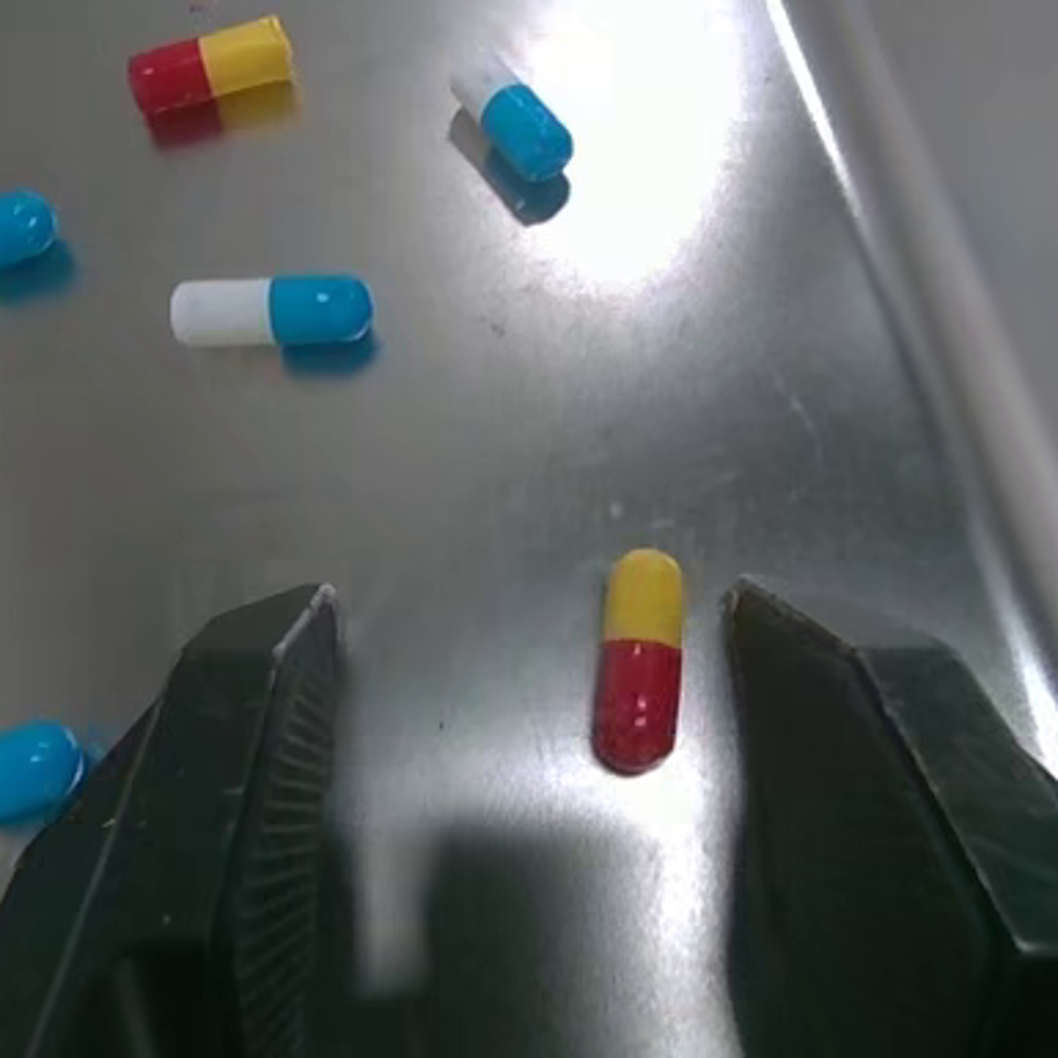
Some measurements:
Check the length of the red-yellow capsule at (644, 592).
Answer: 2.1 centimeters
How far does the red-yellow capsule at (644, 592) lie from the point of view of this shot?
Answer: 10.0 centimeters
